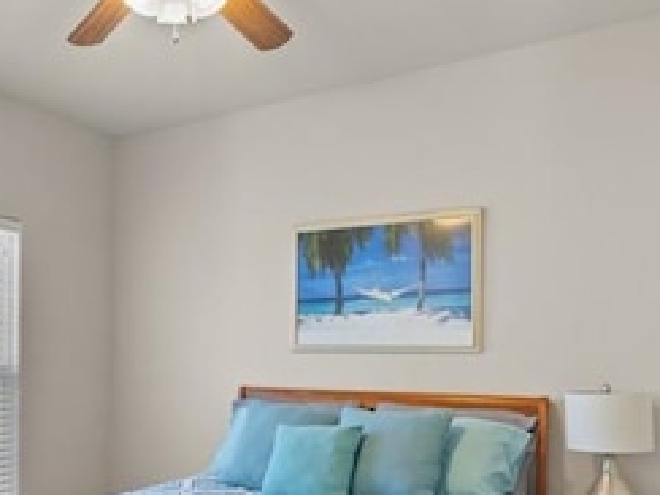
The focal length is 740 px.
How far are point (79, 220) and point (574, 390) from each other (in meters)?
2.77

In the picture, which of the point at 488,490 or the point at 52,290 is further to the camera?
the point at 52,290

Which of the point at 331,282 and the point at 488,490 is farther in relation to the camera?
the point at 331,282

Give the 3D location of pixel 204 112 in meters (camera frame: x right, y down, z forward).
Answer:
(-0.73, -0.74, 4.19)

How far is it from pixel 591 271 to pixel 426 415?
937mm

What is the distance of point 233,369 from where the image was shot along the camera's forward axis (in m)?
3.98

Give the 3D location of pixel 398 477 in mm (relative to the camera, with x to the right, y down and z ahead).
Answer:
(242, 863, 2760)

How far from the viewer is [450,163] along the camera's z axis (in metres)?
3.66

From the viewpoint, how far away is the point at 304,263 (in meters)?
3.88

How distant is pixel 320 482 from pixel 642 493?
1.32 m

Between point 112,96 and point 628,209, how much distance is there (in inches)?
97.9

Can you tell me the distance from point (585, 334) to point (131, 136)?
277 centimetres

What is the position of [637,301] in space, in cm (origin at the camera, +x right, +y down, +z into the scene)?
(120, 24, 325)

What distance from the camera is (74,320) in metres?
4.12

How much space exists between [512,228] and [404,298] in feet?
1.86

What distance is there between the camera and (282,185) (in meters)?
4.03

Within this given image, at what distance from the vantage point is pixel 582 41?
11.4 ft

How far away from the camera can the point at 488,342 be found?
3.47m

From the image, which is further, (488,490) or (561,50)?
(561,50)

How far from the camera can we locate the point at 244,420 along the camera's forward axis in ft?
10.7

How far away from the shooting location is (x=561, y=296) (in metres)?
3.38
